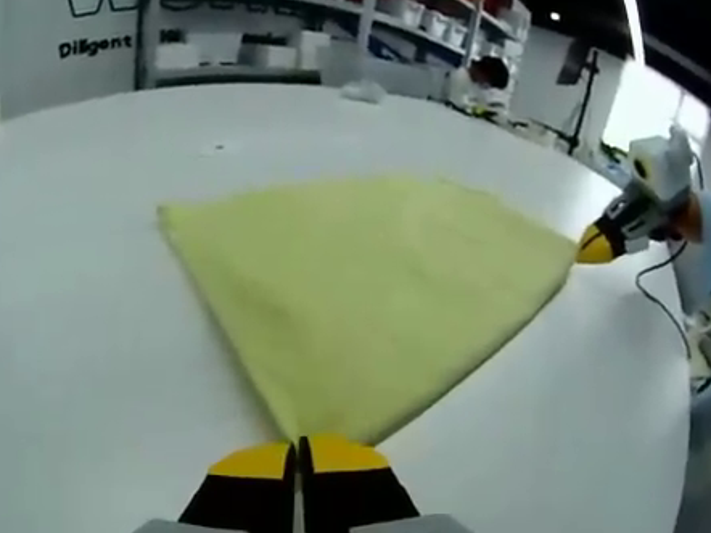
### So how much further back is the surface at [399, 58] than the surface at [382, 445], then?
308.7cm

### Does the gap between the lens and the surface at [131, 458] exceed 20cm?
no

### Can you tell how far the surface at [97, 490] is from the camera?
8.0cm

